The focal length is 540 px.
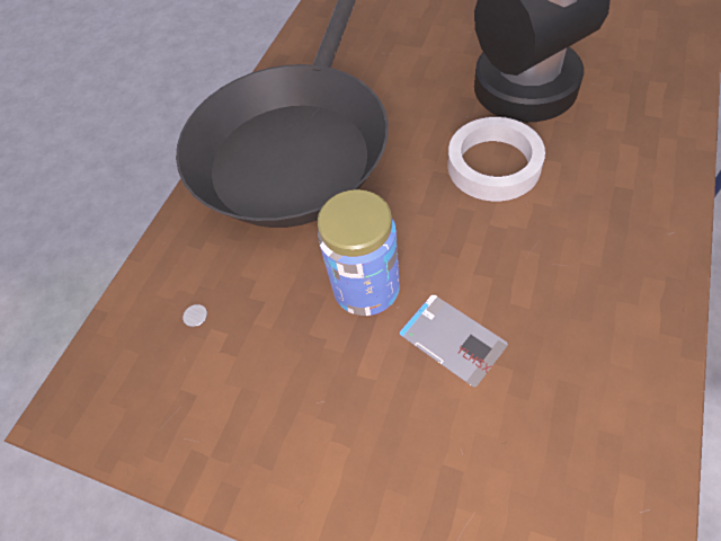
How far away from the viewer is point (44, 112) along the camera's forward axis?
2.165 meters

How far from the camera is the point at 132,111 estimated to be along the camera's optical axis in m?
2.116

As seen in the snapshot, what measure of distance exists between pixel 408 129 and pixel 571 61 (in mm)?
205

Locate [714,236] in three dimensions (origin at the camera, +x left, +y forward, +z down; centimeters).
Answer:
(-102.6, 157.0, -9.9)

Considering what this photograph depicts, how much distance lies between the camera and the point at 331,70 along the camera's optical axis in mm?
657

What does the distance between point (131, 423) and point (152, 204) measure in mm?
1490

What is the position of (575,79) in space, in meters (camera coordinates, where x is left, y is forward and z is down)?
(-0.246, 0.621, -0.219)

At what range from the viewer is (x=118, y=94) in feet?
7.149

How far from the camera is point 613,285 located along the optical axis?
20.39 inches

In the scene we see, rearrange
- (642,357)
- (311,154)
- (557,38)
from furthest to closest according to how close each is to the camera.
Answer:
1. (311,154)
2. (557,38)
3. (642,357)

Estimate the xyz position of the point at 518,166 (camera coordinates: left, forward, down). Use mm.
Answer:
(-177, 607, -117)

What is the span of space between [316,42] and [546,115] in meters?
0.339

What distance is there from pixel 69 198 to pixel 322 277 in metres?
1.686

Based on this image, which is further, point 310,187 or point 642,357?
point 310,187

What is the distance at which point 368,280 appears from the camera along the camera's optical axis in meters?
0.466

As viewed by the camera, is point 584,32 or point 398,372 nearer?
point 398,372

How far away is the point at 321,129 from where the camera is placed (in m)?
0.663

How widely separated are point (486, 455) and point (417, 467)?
58 millimetres

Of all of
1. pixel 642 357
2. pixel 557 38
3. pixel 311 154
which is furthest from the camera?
pixel 311 154

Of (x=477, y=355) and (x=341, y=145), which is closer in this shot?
(x=477, y=355)

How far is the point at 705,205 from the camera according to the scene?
0.555m

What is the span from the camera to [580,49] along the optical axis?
69.9cm

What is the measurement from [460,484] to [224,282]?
301 mm
